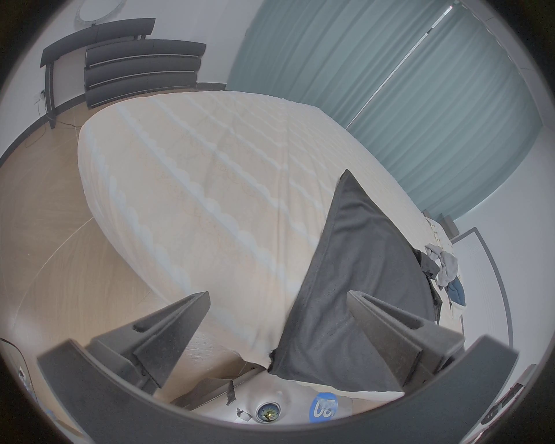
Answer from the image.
[request] Let me know how far beyond the spot at pixel (150, 171) the spot at pixel (315, 99) sits along the viewing direction. Give it in millimeters. Return JSON.
[reply] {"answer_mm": 1094}
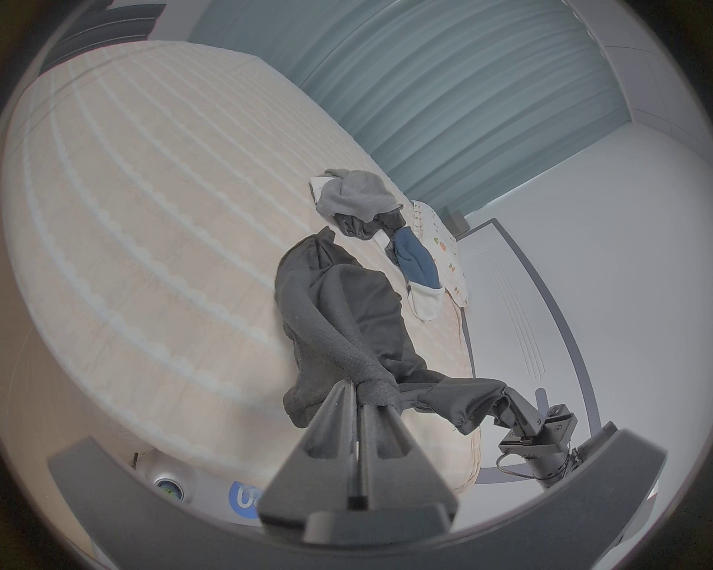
[request] Let me know how far beyond the spot at pixel (263, 288) the spot at pixel (496, 195) sits along the viewing direction. Give it in millimeters. Return JSON.
[reply] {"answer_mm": 1066}
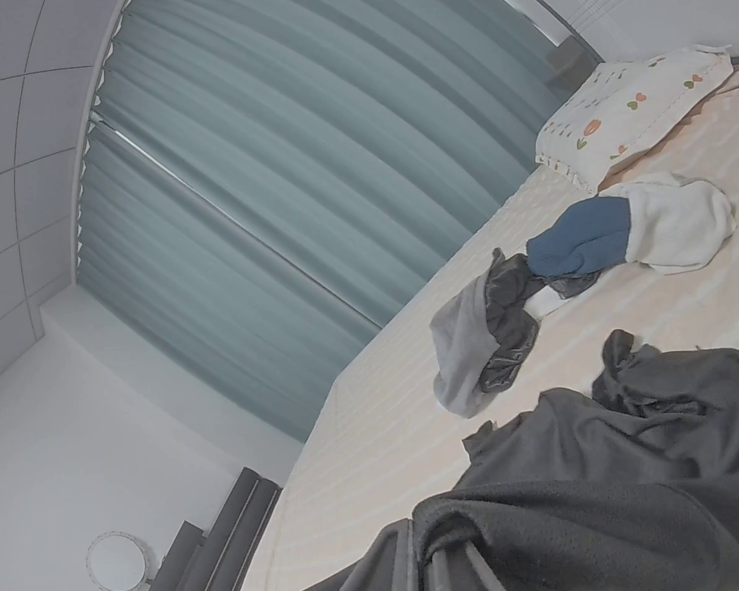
[request] Let me know how far beyond the spot at pixel (335, 152) the spot at pixel (232, 314) sits along the viewing direction. Give it in millimeters. Return JSON.
[reply] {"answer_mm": 662}
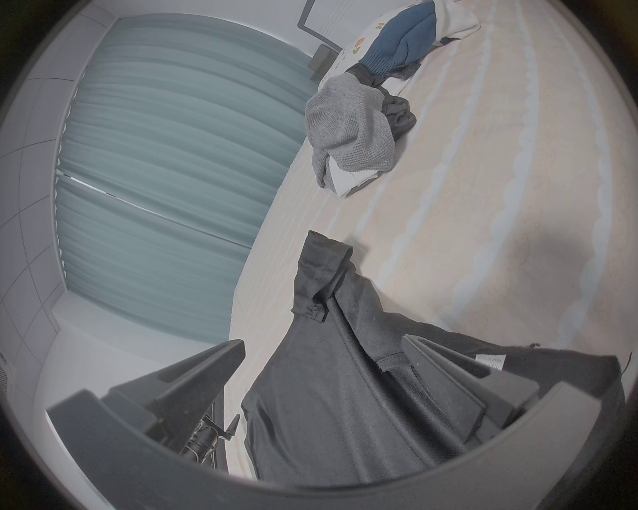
[request] Let me know how far beyond the spot at pixel (437, 316) the spot at pixel (180, 344) sits along the viewing direction. Give it in millimeters. Return JSON.
[reply] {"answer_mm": 1617}
